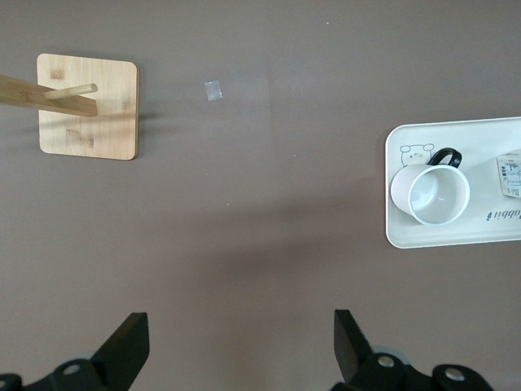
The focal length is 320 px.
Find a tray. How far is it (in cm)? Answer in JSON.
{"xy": [491, 219], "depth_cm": 57.3}
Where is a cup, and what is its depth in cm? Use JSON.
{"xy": [431, 191], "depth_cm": 56.2}
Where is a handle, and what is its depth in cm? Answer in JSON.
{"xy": [444, 152], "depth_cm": 53.3}
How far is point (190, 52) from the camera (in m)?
0.52
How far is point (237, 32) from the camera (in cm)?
51.2
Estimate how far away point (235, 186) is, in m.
0.56
